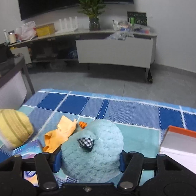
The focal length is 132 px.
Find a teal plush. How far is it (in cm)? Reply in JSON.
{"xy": [92, 150], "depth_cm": 10.3}
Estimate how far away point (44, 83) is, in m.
1.198
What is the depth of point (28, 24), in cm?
105.0
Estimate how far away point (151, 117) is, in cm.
24.0
